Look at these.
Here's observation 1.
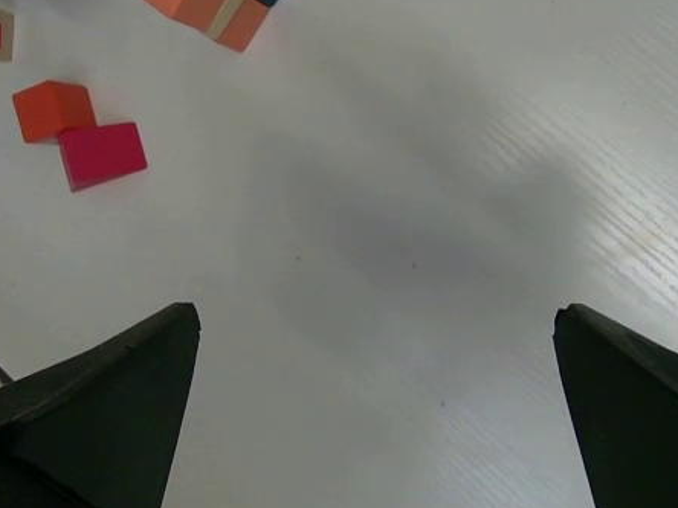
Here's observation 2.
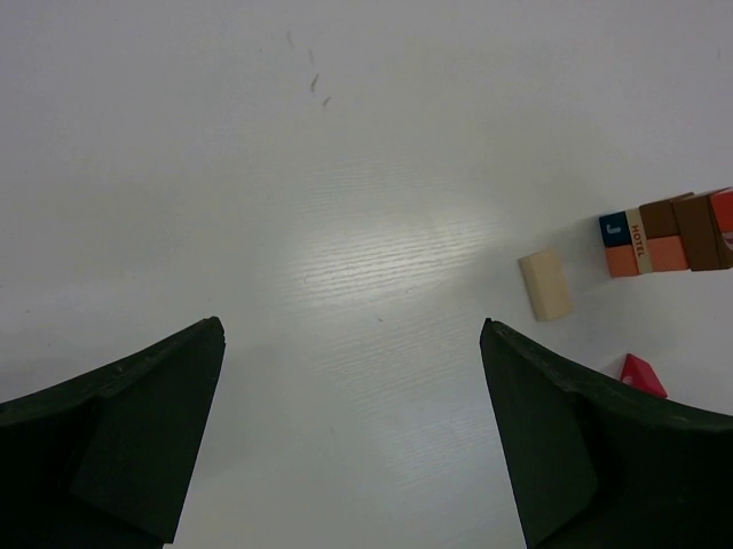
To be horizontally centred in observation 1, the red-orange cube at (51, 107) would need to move right.
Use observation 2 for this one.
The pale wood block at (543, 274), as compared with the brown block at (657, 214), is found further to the left in the image.
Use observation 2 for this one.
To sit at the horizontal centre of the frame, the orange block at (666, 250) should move left.
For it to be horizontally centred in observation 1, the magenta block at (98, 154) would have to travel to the right.
